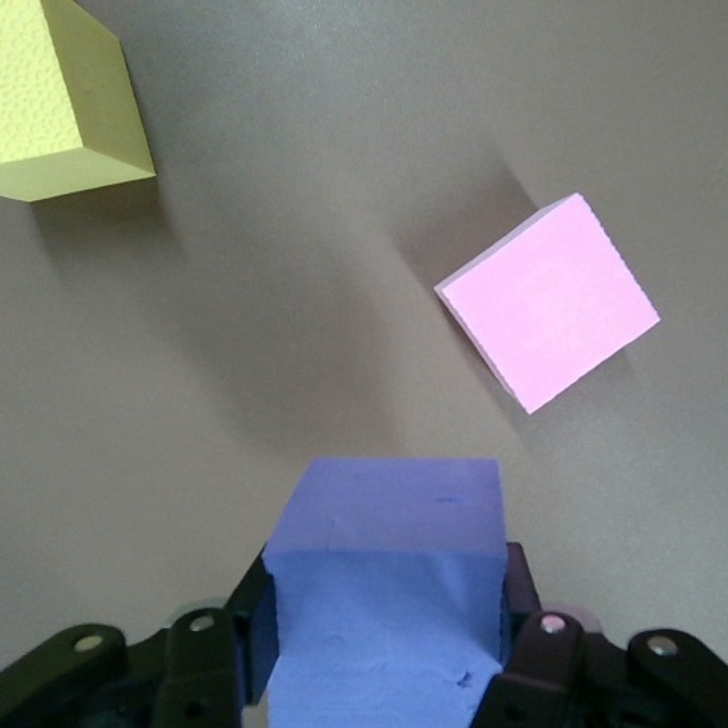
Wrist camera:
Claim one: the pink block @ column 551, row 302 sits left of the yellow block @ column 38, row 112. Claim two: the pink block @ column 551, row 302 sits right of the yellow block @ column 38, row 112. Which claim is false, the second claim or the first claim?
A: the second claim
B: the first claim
B
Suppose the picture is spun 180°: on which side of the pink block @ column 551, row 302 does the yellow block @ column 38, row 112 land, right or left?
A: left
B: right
B
